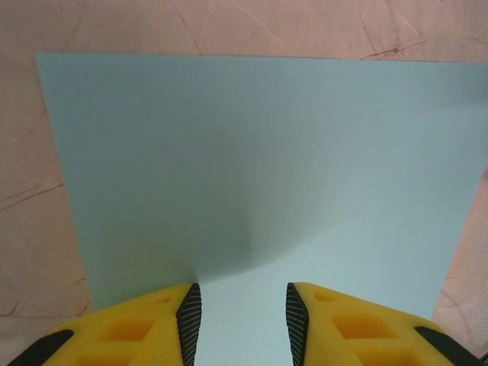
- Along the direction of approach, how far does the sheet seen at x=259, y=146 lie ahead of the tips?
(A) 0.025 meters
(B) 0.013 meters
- B
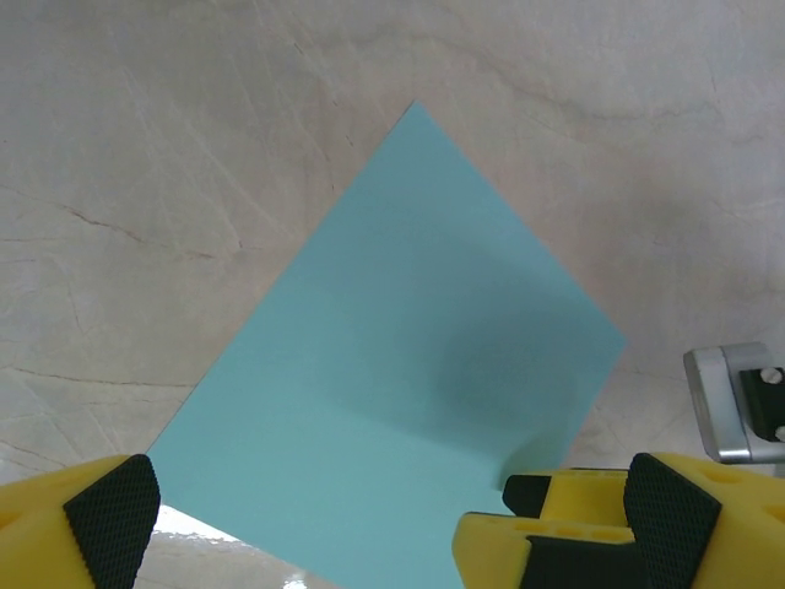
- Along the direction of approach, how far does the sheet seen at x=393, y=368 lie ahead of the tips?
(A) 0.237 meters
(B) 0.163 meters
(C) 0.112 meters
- C
